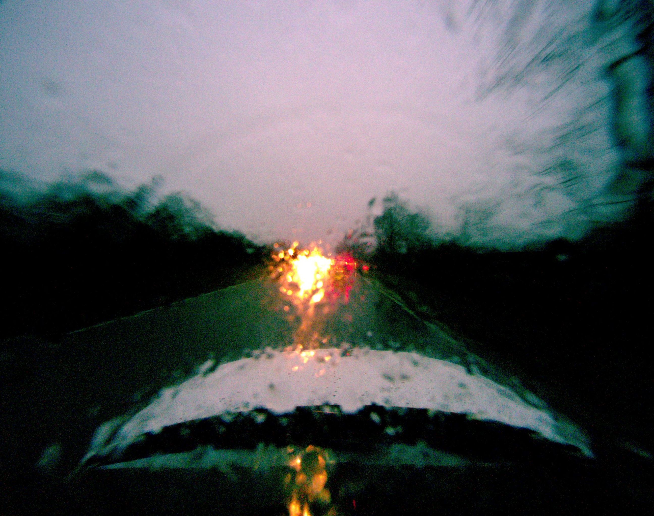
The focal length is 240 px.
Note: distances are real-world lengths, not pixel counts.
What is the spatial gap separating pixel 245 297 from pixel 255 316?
3.31 m

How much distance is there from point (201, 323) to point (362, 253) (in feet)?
150

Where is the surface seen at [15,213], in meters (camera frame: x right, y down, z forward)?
(-10.41, -1.40, 8.06)

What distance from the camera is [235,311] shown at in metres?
7.23

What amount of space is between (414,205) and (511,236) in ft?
37.1

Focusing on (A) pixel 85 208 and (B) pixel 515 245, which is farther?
(A) pixel 85 208

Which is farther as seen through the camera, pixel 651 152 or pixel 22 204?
pixel 22 204

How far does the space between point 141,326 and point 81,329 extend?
1.13m

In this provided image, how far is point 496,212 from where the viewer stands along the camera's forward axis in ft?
37.9

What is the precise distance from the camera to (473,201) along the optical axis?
1227 centimetres

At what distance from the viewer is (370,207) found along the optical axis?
2652 centimetres

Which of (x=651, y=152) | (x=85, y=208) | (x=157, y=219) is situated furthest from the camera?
(x=157, y=219)

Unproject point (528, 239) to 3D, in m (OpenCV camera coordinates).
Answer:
(6.44, -0.53, 8.00)

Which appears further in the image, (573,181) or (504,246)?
(504,246)

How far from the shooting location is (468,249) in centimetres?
1191

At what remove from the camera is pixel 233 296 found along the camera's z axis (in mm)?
9689

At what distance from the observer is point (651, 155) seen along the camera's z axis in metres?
4.87

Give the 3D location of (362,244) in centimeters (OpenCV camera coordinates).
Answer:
(626, -247, 5016)

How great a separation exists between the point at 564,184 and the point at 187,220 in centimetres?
2251

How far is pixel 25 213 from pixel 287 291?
990 cm

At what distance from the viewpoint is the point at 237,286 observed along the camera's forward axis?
43.8 ft

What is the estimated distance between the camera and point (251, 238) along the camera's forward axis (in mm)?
33116

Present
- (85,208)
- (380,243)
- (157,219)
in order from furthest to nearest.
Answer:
(380,243) → (157,219) → (85,208)
